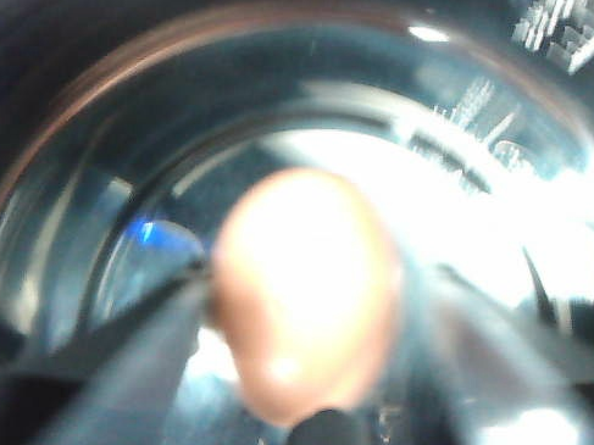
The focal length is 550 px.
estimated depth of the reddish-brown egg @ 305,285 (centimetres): 12.2
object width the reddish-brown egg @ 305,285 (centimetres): 4.6
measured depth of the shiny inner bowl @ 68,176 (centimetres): 17.2
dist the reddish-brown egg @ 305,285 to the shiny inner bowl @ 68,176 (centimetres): 9.3
